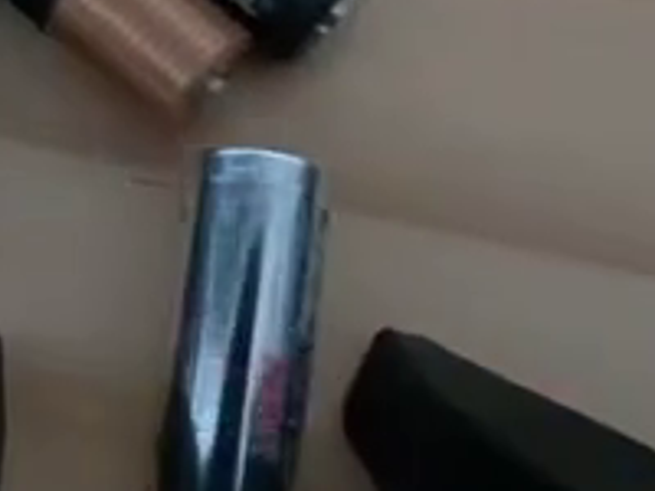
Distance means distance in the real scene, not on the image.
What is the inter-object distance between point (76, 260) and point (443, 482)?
44mm

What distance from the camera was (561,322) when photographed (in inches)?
4.62

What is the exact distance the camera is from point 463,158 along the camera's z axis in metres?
0.118

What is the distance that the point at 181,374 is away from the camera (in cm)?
10.4

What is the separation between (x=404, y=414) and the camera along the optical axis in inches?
3.97

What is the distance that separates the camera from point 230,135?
0.378ft

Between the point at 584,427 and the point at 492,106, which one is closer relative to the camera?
the point at 584,427

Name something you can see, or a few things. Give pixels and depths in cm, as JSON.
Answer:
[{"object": "silver battery", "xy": [227, 407], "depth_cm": 10.2}]

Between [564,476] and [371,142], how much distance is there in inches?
1.93

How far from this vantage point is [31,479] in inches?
4.29

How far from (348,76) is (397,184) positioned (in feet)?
0.042

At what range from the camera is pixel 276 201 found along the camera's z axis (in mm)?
105

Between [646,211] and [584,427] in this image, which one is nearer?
[584,427]

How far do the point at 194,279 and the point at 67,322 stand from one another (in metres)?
0.017

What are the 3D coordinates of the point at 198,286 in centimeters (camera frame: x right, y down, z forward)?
(-1.3, 0.4, 10.4)

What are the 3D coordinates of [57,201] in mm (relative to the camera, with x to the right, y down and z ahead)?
(-29, -5, 112)

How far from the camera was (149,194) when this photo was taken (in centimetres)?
11.3

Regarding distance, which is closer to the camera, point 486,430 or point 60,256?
point 486,430
